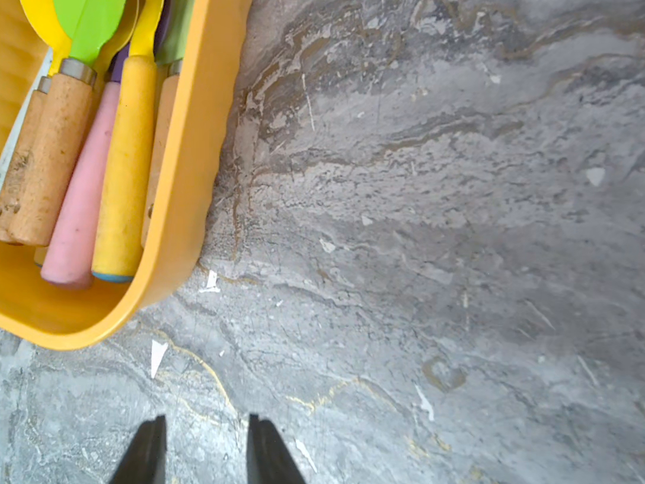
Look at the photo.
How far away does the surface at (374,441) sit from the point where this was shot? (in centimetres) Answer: 18.4 centimetres, roughly.
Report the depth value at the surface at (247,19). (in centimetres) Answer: The camera is 19.6 centimetres from the surface at (247,19).
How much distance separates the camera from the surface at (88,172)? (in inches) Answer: 6.8 inches from the camera.
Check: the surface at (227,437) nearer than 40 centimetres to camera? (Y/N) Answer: Y
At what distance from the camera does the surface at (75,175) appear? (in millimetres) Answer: Approximately 173 millimetres.
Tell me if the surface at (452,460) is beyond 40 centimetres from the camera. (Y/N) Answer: N
